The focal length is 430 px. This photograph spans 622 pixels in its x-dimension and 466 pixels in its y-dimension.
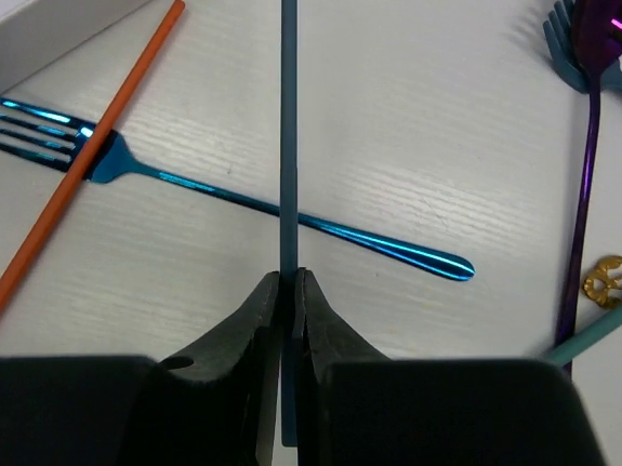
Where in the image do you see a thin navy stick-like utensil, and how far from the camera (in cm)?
(288, 127), 18.2 cm

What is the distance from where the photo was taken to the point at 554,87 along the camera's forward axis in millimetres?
194

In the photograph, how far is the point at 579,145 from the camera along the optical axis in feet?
0.65

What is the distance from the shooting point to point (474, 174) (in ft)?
0.64

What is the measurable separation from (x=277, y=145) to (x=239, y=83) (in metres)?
0.03

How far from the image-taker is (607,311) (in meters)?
0.20

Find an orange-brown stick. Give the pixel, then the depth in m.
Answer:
(76, 181), 0.172 m

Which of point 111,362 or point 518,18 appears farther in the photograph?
point 518,18

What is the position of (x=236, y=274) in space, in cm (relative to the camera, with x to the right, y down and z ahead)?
(-3.2, 1.8, 18.6)

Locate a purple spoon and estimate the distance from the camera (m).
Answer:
(590, 181), 0.196 m

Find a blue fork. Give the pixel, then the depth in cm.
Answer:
(314, 224), 18.6 cm

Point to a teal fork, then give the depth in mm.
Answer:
[568, 56], 185 mm

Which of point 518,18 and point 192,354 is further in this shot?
point 518,18

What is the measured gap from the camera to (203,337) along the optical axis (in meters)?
0.09

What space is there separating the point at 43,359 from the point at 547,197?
8.35 inches

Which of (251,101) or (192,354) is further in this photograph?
(251,101)

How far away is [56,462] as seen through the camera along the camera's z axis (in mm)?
29

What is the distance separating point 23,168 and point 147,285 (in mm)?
70

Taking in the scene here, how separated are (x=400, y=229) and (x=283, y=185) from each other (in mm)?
56

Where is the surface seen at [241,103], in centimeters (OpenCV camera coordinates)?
(-2.9, -5.5, 18.0)

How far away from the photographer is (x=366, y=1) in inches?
7.18

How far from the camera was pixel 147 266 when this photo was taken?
0.18 meters
